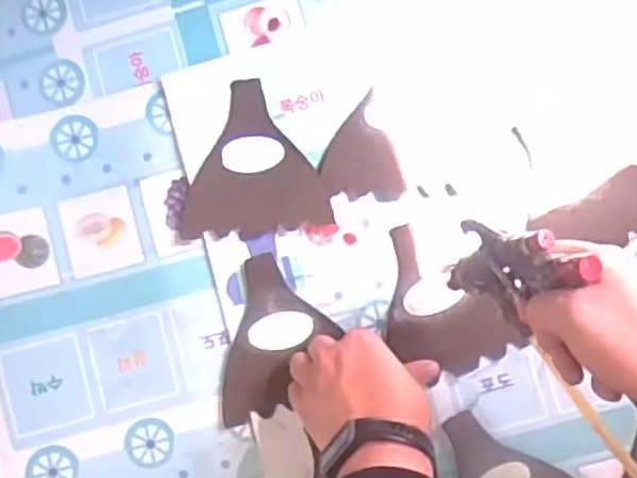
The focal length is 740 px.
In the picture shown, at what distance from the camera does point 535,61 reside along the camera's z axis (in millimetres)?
590

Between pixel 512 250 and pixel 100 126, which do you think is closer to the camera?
pixel 512 250

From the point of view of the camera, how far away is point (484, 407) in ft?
1.919

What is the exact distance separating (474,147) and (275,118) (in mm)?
158

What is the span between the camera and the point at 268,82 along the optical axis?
1.962 feet

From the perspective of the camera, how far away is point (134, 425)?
60.3cm

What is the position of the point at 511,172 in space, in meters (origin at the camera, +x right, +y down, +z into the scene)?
(0.151, -0.052, 0.588)

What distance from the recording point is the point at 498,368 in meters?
0.585

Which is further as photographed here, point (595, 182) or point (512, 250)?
point (595, 182)

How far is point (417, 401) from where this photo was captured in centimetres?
49.3

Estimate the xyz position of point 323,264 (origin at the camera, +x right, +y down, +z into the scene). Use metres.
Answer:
(0.004, 0.020, 0.594)

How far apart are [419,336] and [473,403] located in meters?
0.067

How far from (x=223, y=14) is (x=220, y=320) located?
0.254 metres

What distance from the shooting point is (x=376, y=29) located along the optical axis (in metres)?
0.600

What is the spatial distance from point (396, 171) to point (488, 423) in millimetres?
209

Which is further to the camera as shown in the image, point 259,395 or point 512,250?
point 259,395

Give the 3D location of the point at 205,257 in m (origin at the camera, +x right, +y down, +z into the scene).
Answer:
(-0.092, 0.015, 0.602)

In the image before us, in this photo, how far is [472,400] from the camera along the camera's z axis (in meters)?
0.585

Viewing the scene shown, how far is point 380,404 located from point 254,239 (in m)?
0.182

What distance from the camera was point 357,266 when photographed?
1.951ft

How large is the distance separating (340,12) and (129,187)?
0.738 feet
